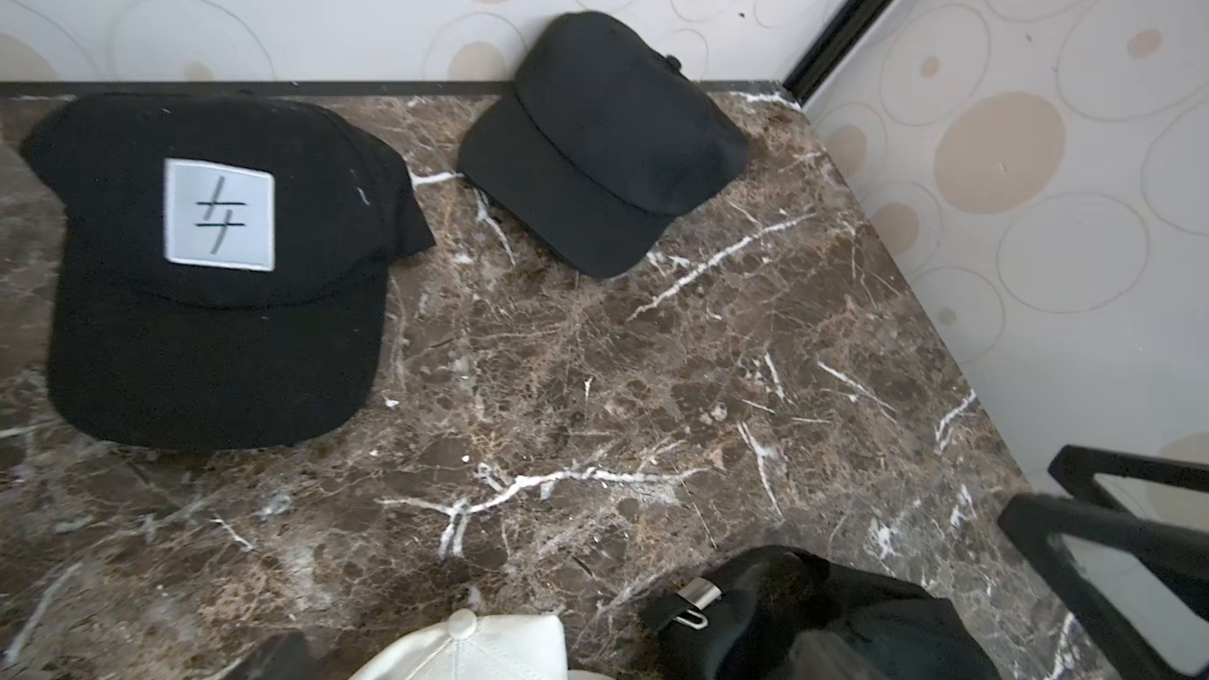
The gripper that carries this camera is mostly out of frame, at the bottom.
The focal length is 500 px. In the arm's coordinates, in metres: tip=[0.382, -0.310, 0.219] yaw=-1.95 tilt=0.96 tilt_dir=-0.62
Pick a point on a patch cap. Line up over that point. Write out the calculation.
Patch cap: pixel (214, 270)
Spot straight below the gripper: (440, 641)
Offset right in the picture ≈ -0.135 m
Offset up in the picture ≈ 0.166 m
Picture right, in the arm's axes = (cos(yaw), sin(yaw)) = (cos(-1.95), sin(-1.95)) = (-0.370, -0.929)
Picture up, in the arm's axes = (-sin(yaw), cos(yaw)) = (0.929, -0.370)
Move = offset right × picture right + offset up × picture up = -0.135 × (-0.370, -0.929) + 0.166 × (0.929, -0.370) = (0.204, 0.064) m
Target = tip + move = (0.382, -0.310) + (0.204, 0.064) = (0.586, -0.246) m
Length of the move = √(0.204² + 0.064²) = 0.214 m
Lined up already (within 0.02 m)? 0.214 ≥ 0.02, so no
